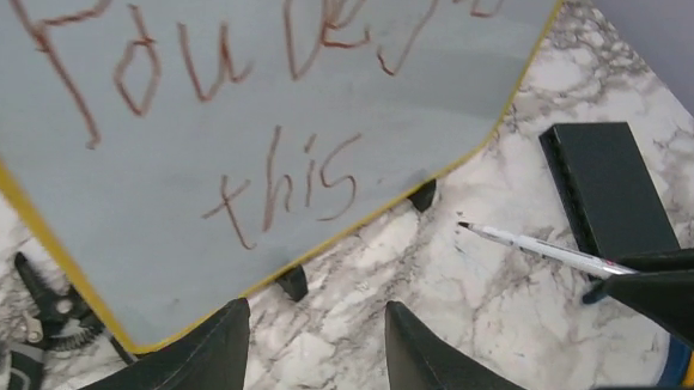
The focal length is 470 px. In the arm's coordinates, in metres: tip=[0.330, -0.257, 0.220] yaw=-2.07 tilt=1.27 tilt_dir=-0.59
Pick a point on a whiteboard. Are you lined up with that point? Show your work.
Whiteboard: at (188, 121)
Where the gripper would land if lowered vertically: (249, 382)
Error right in the image ≈ -0.049 m
Error up in the image ≈ 0.081 m
Image right, in the arm's axes = (cos(yaw), sin(yaw)) = (cos(-2.07), sin(-2.07)) = (-0.479, -0.878)
Image up, in the arm's axes = (-sin(yaw), cos(yaw)) = (0.878, -0.479)
Move = error right × image right + error up × image up = -0.049 × (-0.479, -0.878) + 0.081 × (0.878, -0.479) = (0.095, 0.004) m
Goal = tip + move = (0.330, -0.257) + (0.095, 0.004) = (0.425, -0.253) m
Distance to move = √(0.095² + 0.004²) = 0.095 m
Lined up (within 0.02 m)? 0.095 ≥ 0.02, so no
